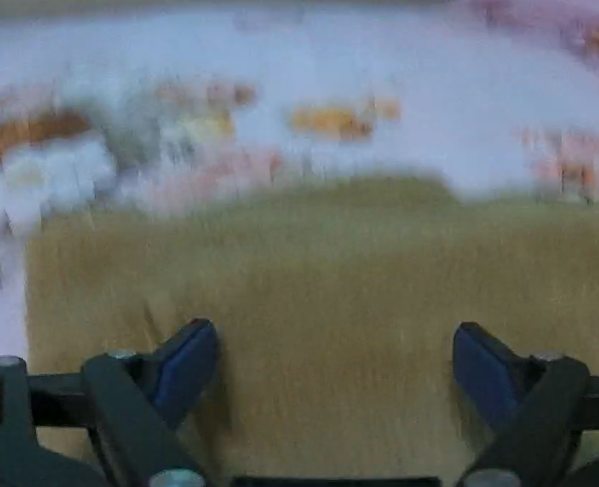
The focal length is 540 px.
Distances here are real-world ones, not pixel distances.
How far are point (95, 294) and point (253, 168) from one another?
192 millimetres

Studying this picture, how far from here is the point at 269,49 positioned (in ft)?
2.08

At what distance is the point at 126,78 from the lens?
53.9 cm

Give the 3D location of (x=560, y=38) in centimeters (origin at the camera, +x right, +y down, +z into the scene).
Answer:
(38.4, -30.1, 68.8)

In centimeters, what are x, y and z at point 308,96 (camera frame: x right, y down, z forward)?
(0.8, -13.5, 48.2)

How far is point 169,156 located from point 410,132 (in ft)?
0.61

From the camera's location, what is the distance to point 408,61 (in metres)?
0.60

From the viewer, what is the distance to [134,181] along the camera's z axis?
34.1 centimetres

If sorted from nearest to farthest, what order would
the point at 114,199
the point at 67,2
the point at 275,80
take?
1. the point at 114,199
2. the point at 275,80
3. the point at 67,2

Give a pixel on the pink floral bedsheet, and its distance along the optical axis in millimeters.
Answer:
(387, 62), 588 millimeters

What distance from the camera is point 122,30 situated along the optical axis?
0.76 meters

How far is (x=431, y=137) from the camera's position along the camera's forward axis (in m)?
0.41

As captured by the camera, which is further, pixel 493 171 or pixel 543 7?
pixel 543 7

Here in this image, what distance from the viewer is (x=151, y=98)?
1.565ft

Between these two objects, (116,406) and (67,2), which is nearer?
(116,406)

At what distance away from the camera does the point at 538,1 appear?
738 millimetres

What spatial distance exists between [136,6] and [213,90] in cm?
118.0

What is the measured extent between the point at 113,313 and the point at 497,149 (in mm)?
318
